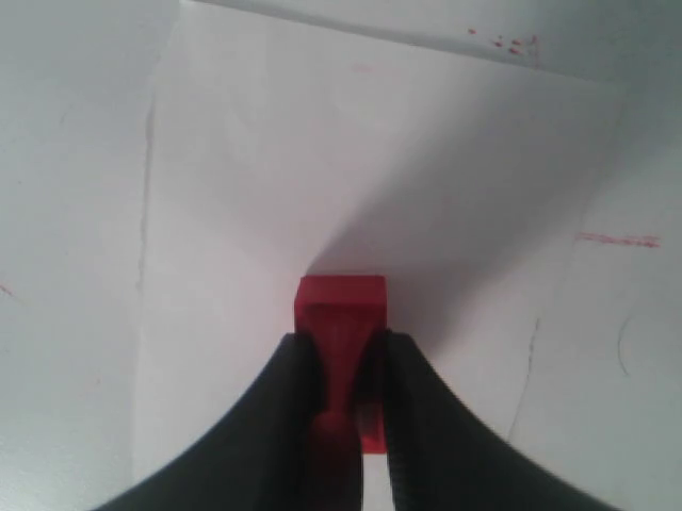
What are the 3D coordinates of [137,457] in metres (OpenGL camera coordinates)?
(-0.059, -0.066, -0.156)

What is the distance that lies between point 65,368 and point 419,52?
0.13m

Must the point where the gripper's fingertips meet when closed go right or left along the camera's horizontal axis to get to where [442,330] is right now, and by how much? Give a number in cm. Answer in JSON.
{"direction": "right", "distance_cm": 2.5}

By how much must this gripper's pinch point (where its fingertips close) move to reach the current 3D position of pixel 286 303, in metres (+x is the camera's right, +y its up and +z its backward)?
(-0.016, 0.013, -0.017)

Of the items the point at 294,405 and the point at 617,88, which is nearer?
the point at 294,405

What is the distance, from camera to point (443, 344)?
13.7cm

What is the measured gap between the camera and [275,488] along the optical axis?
0.212ft

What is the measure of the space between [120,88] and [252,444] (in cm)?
8.8

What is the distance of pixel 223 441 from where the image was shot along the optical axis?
72 millimetres

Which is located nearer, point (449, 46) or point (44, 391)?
point (449, 46)

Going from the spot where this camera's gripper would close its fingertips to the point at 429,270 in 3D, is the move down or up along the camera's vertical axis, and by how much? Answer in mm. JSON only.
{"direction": "up", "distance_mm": 22}

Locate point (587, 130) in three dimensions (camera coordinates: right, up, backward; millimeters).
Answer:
(55, 23, -118)

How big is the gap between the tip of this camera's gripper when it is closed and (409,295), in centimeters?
2.6

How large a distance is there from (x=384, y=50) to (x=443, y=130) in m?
0.02

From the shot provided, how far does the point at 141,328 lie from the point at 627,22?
0.14 meters

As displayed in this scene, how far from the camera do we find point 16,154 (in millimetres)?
130

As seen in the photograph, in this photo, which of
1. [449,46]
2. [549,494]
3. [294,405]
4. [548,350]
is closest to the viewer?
[549,494]

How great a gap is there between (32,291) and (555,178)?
0.447ft

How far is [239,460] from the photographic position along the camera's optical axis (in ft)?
0.23

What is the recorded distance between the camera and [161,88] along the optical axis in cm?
12.2

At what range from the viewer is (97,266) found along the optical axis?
0.14 metres

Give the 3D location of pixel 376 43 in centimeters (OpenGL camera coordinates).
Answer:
(0.8, 4.1, -11.5)

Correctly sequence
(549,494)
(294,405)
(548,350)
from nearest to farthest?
(549,494) < (294,405) < (548,350)

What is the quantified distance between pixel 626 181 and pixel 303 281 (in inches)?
3.09

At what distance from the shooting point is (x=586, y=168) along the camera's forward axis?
12.1cm

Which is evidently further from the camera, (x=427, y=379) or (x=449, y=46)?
(x=449, y=46)

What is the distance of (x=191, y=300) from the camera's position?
138 mm
